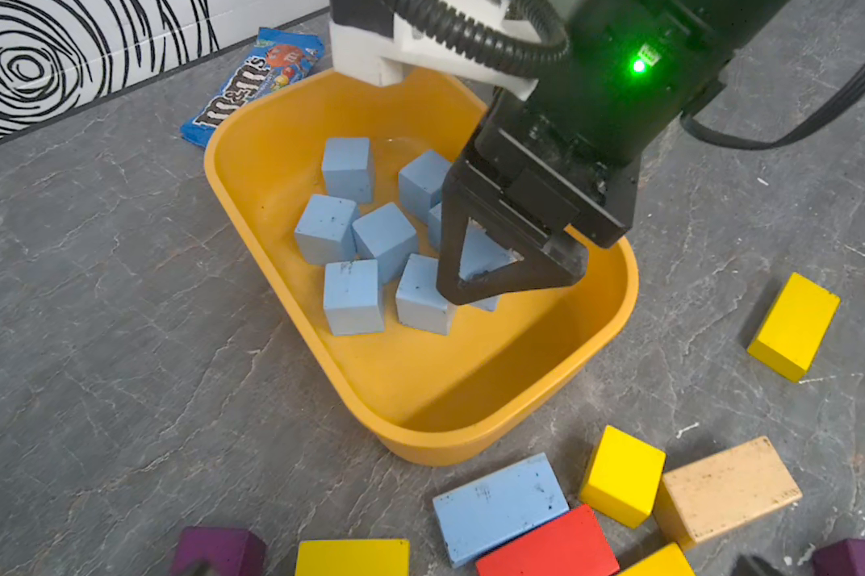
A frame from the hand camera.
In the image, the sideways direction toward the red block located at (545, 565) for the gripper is right.
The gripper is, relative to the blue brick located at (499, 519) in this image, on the left.
